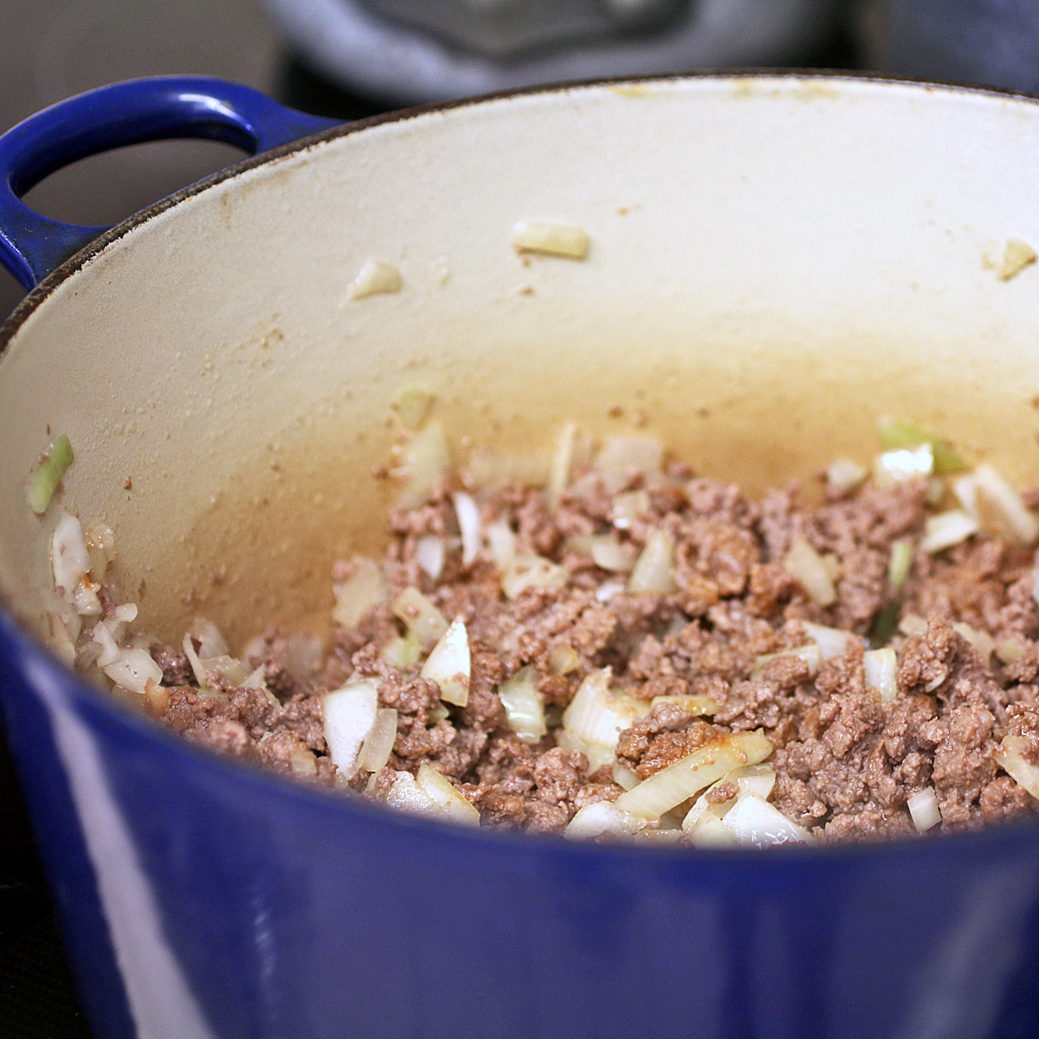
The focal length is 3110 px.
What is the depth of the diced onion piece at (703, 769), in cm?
52.7
